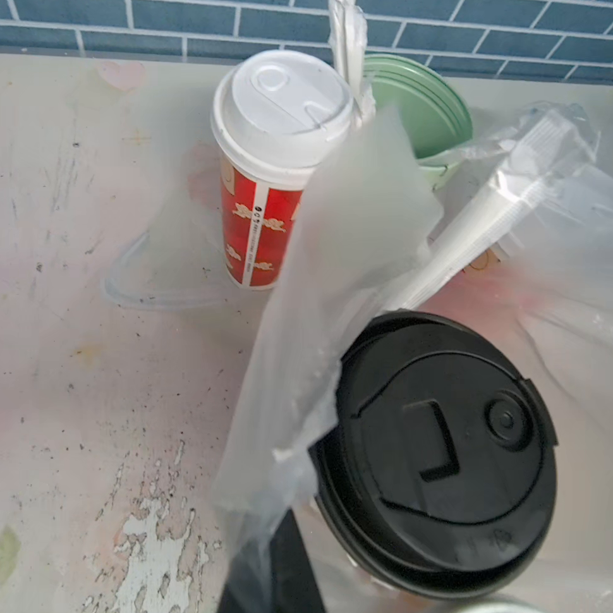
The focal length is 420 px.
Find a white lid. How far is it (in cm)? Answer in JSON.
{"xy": [284, 102], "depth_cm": 23.6}
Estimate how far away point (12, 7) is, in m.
0.446
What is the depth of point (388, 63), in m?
0.323
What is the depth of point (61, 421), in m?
0.313
